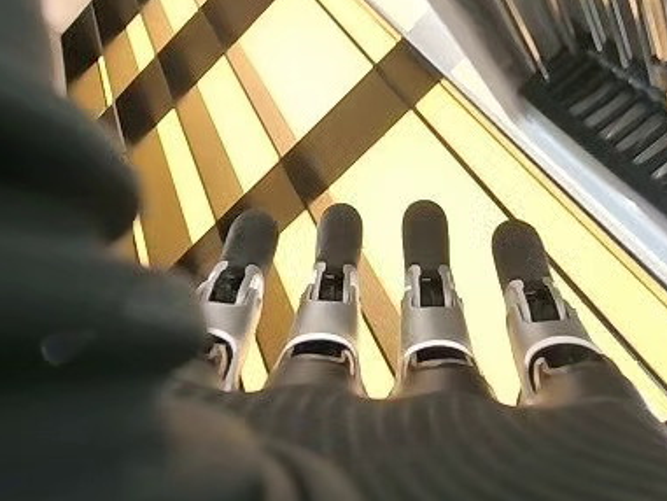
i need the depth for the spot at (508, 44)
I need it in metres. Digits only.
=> 0.415
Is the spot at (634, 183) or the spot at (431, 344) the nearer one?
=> spot at (431, 344)
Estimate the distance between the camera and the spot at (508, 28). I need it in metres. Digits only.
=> 0.402
